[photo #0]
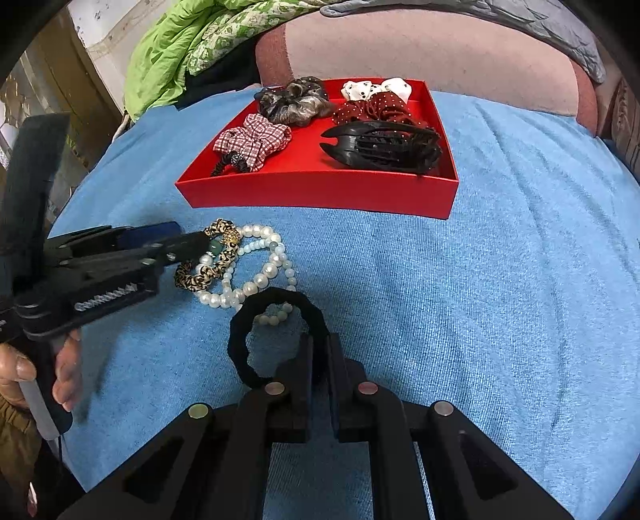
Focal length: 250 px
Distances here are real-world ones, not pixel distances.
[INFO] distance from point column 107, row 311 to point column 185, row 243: 7.4 cm
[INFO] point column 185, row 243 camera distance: 14.6 cm
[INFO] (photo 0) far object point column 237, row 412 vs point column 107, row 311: point column 107, row 311
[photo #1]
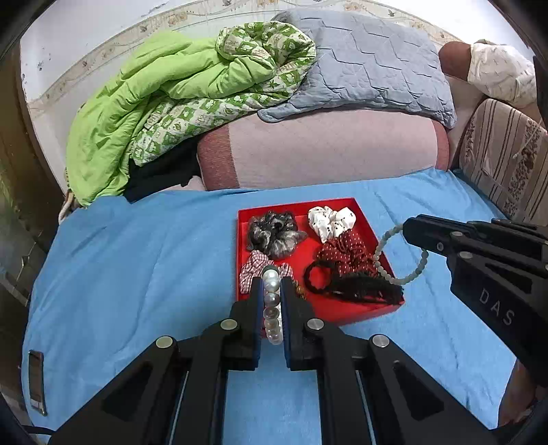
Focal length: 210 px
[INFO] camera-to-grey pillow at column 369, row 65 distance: 38.7 cm
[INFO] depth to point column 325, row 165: 50.7 cm
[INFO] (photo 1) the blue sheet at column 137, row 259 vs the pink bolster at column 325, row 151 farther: the pink bolster
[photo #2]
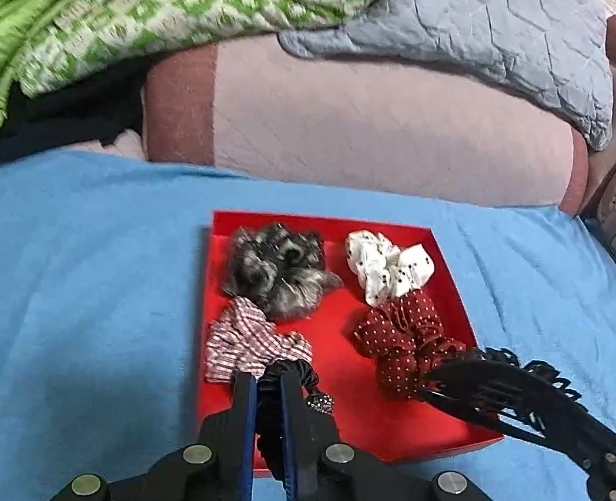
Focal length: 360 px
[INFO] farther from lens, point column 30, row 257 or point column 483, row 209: point column 483, row 209
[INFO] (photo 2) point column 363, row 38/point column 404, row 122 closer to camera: point column 363, row 38
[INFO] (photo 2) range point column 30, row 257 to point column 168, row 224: 15.4 cm
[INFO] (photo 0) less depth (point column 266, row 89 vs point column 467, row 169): point column 467, row 169
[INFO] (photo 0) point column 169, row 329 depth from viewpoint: 15.3 cm
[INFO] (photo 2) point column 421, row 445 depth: 25.0 cm
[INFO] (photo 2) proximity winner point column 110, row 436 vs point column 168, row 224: point column 110, row 436
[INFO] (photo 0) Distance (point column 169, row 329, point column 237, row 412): 12.3 cm
